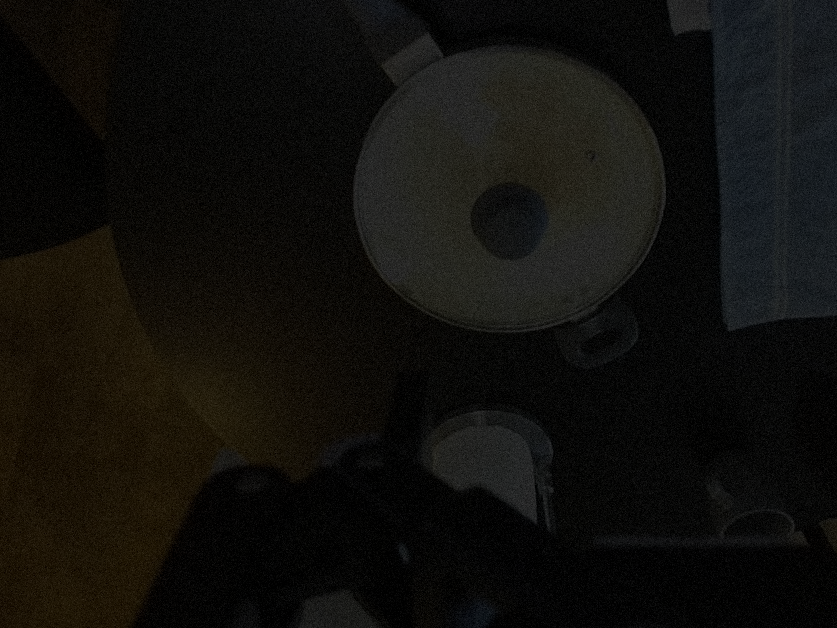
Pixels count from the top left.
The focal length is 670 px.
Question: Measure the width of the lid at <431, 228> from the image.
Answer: 267 millimetres.

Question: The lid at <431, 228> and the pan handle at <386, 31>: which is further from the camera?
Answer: The lid.

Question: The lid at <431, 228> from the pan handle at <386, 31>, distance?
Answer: 184 millimetres.

